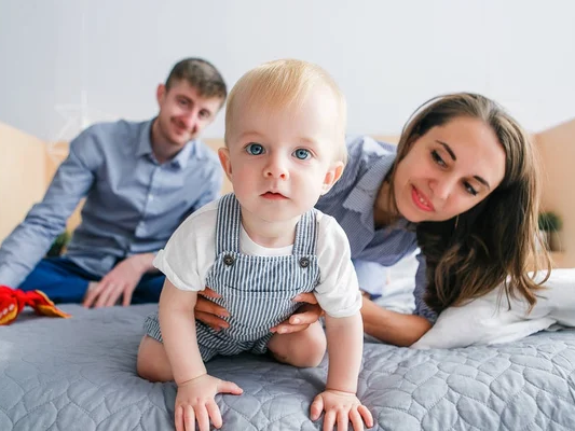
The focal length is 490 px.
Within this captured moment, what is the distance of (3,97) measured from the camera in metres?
2.44

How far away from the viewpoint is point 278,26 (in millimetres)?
2316

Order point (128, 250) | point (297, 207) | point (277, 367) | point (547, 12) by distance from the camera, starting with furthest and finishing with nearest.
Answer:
point (547, 12) > point (128, 250) > point (277, 367) > point (297, 207)

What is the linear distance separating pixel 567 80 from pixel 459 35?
54cm

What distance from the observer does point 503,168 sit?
988mm

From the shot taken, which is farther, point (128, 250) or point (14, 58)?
point (14, 58)

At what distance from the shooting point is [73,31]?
237cm

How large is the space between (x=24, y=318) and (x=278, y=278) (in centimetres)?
72

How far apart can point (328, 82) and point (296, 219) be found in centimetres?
20

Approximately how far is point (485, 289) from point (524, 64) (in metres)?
1.69

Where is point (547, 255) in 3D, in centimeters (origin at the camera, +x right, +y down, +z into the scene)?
(54, 8, 102)

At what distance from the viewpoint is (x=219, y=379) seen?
713 mm

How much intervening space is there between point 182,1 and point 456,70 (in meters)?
1.34

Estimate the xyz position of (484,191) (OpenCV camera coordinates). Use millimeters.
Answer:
(398, -49, 995)

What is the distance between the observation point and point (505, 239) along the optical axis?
3.49 ft

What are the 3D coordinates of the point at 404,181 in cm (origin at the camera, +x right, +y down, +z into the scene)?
(25, -7, 106)

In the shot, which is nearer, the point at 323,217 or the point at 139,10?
the point at 323,217

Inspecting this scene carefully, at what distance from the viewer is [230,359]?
34.7 inches

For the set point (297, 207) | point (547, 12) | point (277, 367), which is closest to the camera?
point (297, 207)

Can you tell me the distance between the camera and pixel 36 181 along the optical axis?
2.36 meters

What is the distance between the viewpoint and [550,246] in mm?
1857

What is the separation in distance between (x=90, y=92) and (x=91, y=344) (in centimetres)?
181

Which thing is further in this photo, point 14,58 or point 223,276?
point 14,58
